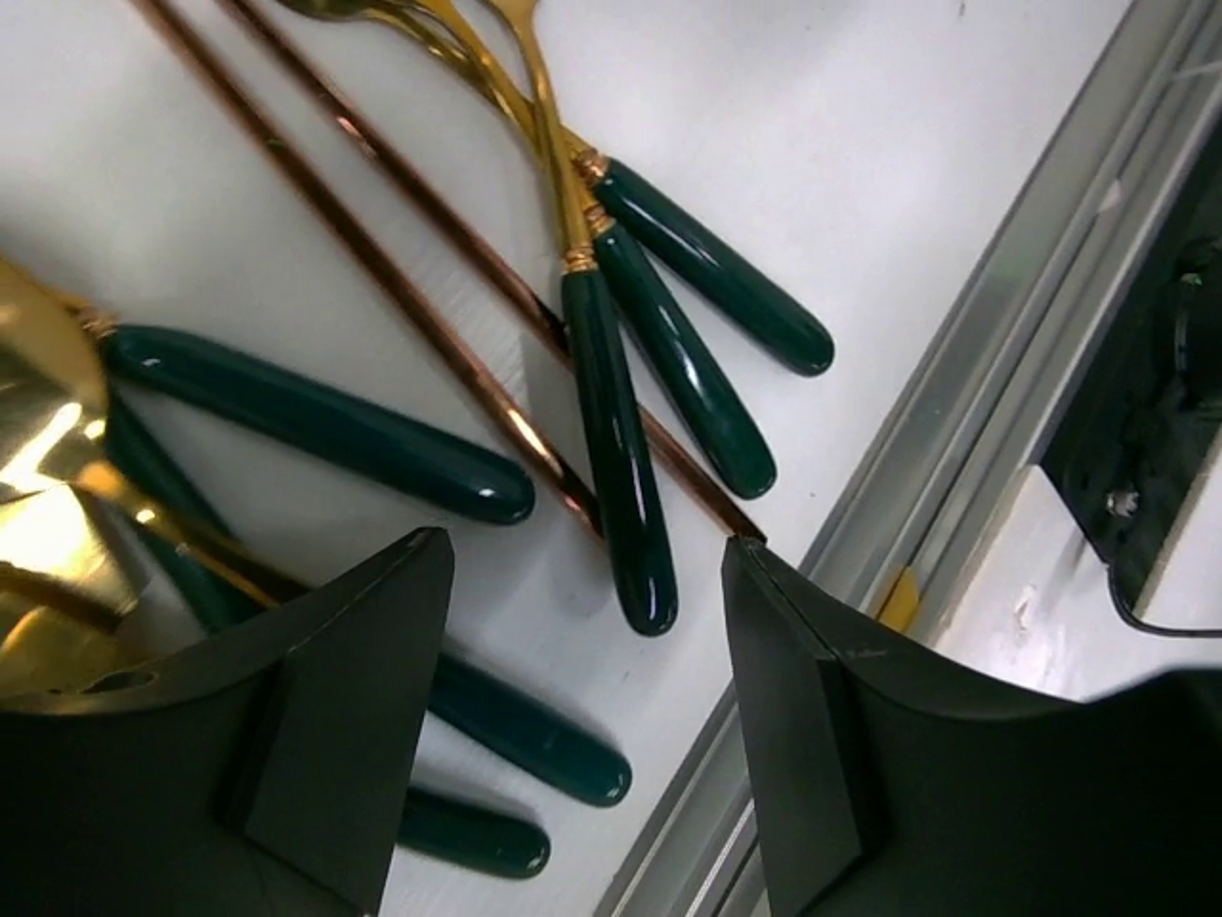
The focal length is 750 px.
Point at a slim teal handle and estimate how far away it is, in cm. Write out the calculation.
Position in the image: (694, 381)
Endpoints: (659, 377), (706, 348)
Apparent size = sqrt((706 - 659)^2 + (377 - 348)^2) = 55 px
Real size ≈ 1.3 cm
Depth = focal length * real size / apparent size = 750 * 1.3 / 55 = 17.7 cm
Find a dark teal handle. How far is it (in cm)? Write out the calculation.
Position in the image: (673, 234)
Endpoints: (697, 289), (731, 248)
Apparent size = sqrt((731 - 697)^2 + (289 - 248)^2) = 53 px
Real size ≈ 1.3 cm
Depth = focal length * real size / apparent size = 750 * 1.3 / 53 = 18.4 cm
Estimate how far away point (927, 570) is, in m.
0.259
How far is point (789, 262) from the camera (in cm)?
20.1
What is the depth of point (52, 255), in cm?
12.0
